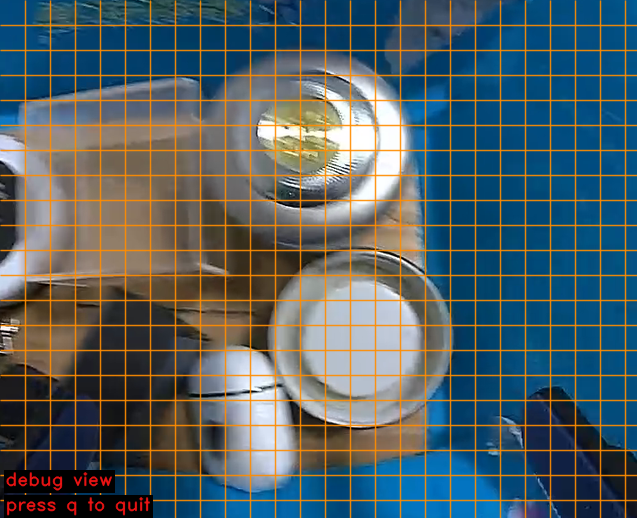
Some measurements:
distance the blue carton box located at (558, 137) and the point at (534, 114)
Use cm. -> 1.4 centimeters
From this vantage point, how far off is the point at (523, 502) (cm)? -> 16.0 centimeters
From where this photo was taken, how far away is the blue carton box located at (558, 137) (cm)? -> 15.9 centimeters
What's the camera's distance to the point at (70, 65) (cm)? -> 18.9 centimeters
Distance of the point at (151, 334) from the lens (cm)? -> 15.6 centimeters
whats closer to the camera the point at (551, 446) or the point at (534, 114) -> The point at (551, 446)
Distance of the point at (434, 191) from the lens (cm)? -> 21.2 centimeters
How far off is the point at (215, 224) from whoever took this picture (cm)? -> 17.9 centimeters
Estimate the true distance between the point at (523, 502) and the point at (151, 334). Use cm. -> 14.0 centimeters
